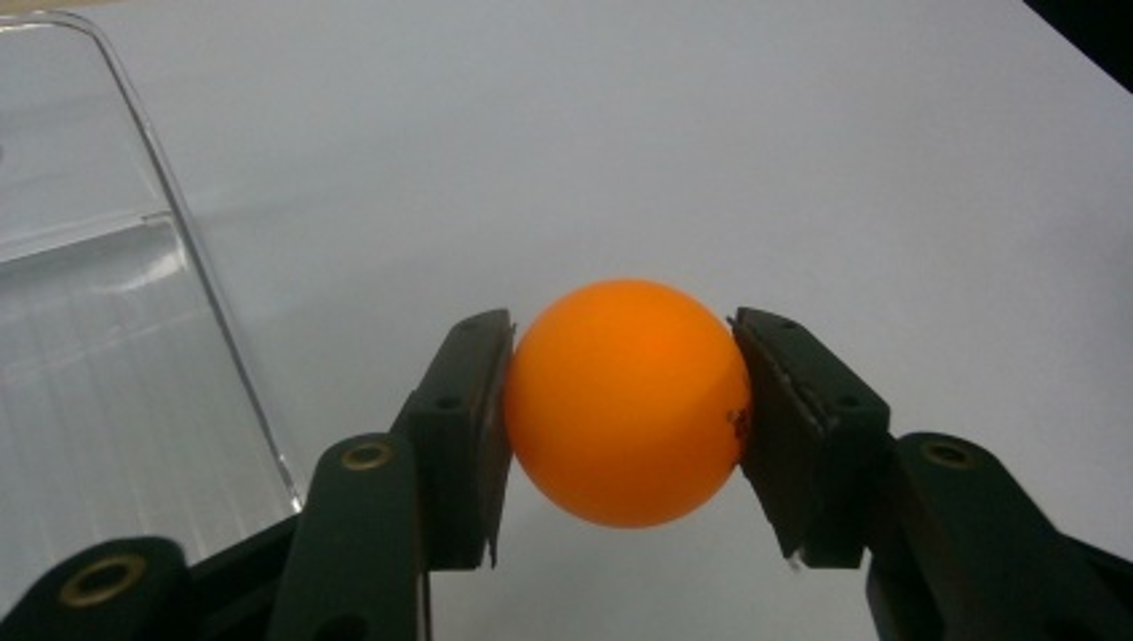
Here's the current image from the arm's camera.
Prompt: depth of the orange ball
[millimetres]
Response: 80

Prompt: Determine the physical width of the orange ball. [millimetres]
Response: 36

